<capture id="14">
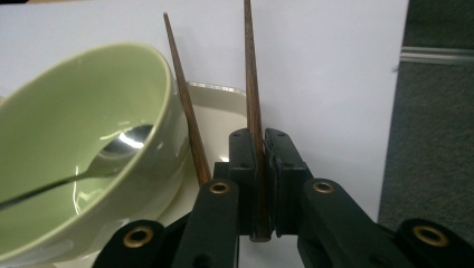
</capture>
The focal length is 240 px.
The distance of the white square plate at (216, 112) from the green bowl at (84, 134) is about 0.09 m.
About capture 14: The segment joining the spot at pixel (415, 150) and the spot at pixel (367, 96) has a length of 0.80 m.
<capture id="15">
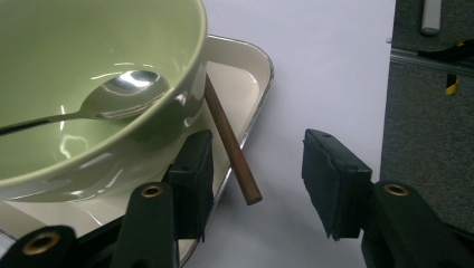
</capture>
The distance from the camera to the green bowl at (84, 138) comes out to 0.14 m.
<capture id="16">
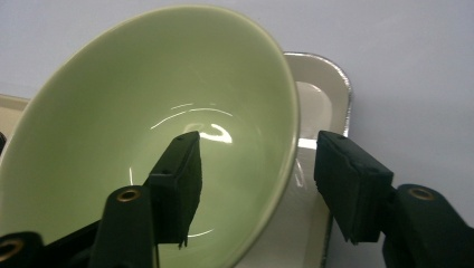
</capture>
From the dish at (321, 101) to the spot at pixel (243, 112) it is 0.05 m.
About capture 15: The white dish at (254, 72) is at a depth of 0.17 m.
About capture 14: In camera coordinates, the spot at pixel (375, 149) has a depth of 0.14 m.
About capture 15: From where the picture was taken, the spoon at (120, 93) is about 0.14 m away.
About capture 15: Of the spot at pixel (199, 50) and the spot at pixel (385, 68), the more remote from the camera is the spot at pixel (385, 68).
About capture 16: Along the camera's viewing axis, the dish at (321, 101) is 0.14 m out.
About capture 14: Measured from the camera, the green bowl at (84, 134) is 0.17 m away.
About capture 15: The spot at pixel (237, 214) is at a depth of 0.12 m.
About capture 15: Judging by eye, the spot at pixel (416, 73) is 1.00 m from the camera.
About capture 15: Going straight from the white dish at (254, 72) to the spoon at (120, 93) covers 0.09 m.
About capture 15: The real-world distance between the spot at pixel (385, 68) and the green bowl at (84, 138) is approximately 0.20 m.
